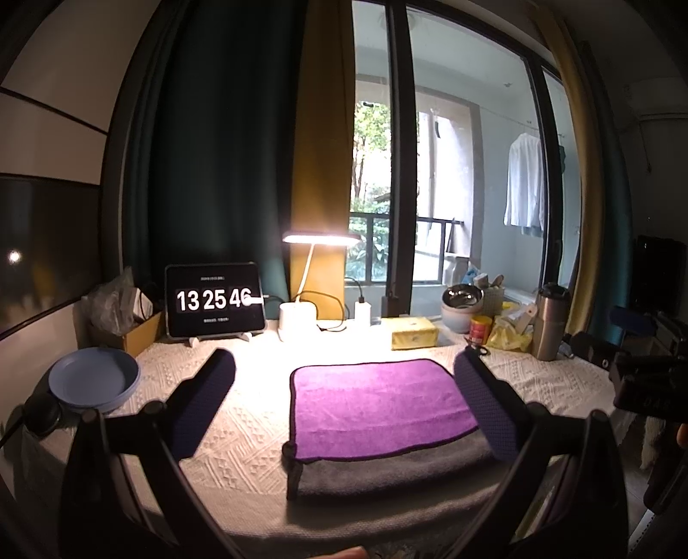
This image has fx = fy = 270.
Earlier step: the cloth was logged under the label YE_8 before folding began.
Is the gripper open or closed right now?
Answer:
It is open.
Which lies at a shorter distance from the camera: the point at (371, 488) or the tablet clock at (215, 299)?
Answer:
The point at (371, 488).
Would you say the yellow tissue pack at (413, 333) sits under 90 centimeters away from the camera?
Answer:
Yes.
Estimate how far from the lens the lit desk lamp at (297, 318) is. Round it.
Answer:
~64 centimeters.
From the camera, how far is the towel at (379, 409)? Round it.
Answer:
~37 centimeters.
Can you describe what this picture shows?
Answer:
A gripper faces a cloth-covered table by a window, with a purple and grey towel, a lit lamp, a digital clock display, a blue plate and other household items on it.
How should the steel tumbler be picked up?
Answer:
Grip its sides and keep it upright.
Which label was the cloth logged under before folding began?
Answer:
The cloth was logged under the label YE_8.
